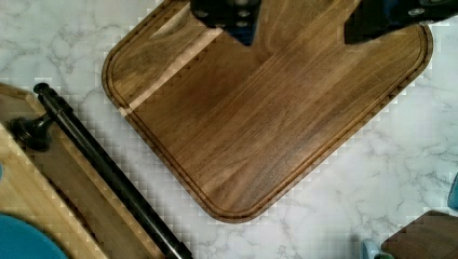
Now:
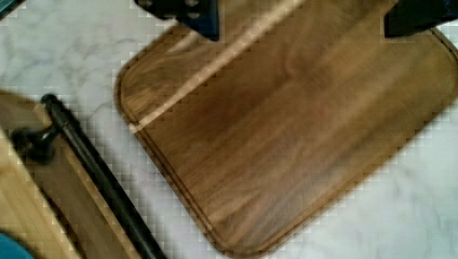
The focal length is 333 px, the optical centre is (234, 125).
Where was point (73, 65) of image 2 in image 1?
[60, 53]
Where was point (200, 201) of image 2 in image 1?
[192, 174]
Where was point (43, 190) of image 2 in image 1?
[44, 173]
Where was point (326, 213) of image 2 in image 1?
[308, 177]
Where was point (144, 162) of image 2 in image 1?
[135, 144]
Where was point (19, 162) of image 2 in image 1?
[20, 153]
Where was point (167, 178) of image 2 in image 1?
[160, 156]
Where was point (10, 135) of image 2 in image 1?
[9, 127]
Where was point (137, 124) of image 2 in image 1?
[127, 107]
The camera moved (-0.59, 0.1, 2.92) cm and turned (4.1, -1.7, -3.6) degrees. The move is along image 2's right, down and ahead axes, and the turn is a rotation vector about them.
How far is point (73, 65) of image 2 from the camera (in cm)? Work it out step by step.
In image 1: (60, 53)
Lens distortion: small
Without the rotation = (60, 53) rotated by (-4.1, 1.7, 3.6) degrees = (79, 68)
Disparity in x = 79 − 73 = 6 px, too small to triangulate
Estimated depth ≈ 48.7 cm
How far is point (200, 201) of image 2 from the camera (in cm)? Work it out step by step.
In image 1: (192, 174)
Lens distortion: small
Without the rotation = (192, 174) rotated by (-4.1, 1.7, 3.6) degrees = (198, 196)
Disparity in y = 196 − 201 = -5 px, too small to triangulate
Estimated depth ≈ 41.8 cm
